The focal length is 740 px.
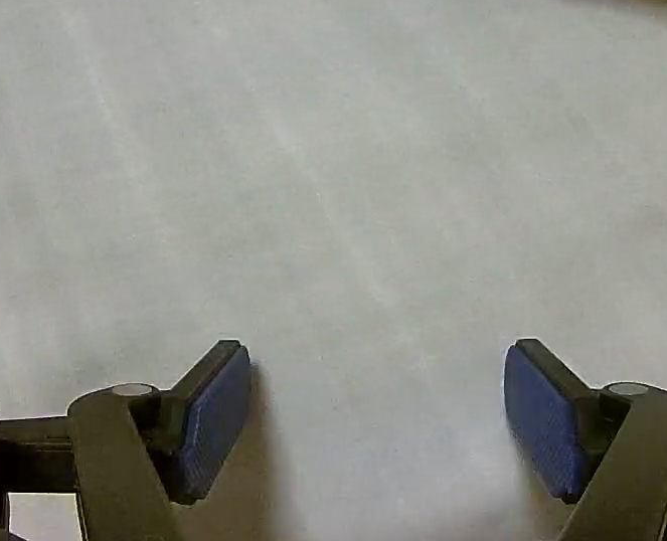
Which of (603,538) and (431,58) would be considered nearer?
(603,538)

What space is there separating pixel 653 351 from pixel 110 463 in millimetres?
141

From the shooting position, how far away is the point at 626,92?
8.30 inches

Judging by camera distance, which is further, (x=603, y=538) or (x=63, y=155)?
(x=63, y=155)

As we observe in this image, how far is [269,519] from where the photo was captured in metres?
0.165

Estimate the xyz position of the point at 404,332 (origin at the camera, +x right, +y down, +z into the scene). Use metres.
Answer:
(0.017, 0.015, 0.181)

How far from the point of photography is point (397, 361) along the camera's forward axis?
0.178 m

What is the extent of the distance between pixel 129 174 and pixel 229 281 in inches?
1.72

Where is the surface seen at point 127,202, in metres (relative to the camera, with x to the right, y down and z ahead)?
(-0.055, -0.017, 0.197)

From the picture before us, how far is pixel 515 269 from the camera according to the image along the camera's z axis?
18.7 centimetres

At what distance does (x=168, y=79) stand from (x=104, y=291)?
0.068 m

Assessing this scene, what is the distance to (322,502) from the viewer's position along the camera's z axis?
0.165 meters

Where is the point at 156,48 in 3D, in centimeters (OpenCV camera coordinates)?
(-5.4, -6.7, 21.9)

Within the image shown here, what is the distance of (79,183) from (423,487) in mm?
121

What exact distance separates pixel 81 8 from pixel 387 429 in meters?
0.164

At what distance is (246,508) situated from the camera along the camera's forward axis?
0.545 feet

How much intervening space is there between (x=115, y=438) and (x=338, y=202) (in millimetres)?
118

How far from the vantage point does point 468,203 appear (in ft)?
0.638

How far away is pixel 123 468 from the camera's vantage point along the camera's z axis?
0.081 meters

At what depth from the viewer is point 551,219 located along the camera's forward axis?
0.192 m
